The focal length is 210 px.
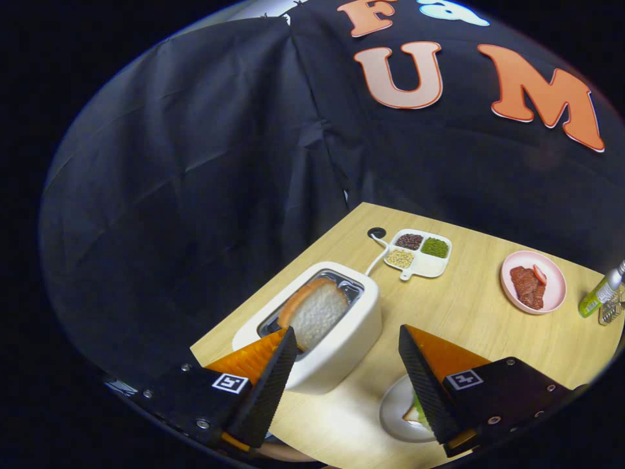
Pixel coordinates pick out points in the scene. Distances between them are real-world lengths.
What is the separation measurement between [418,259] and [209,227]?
0.700 metres

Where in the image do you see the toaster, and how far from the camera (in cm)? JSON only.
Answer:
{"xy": [342, 352], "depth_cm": 22.2}

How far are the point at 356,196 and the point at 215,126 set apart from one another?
739mm

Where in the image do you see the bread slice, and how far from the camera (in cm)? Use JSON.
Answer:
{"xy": [316, 311], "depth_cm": 22.6}

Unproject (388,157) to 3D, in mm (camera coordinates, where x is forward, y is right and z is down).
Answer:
(761, 289, -358)

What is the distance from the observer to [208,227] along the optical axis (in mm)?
725

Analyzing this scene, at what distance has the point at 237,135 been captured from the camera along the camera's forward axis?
689mm

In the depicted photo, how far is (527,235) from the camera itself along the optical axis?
41.1 centimetres

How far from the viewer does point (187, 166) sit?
1.991 feet

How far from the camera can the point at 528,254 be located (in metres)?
0.332

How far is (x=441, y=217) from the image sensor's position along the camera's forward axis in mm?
704

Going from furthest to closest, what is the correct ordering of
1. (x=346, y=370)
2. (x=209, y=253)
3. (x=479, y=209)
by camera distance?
(x=209, y=253) → (x=479, y=209) → (x=346, y=370)

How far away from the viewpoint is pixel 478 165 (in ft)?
1.530

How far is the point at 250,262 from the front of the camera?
878 millimetres

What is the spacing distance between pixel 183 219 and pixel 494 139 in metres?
1.015

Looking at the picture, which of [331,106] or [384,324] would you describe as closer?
[384,324]

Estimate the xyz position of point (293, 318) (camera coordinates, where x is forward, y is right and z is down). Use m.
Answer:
(0.212, -0.023, 0.101)

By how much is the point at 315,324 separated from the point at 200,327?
0.798 m

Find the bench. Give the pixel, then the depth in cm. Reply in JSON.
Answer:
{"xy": [479, 326], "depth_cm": 28.4}

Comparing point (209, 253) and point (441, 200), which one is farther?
point (209, 253)
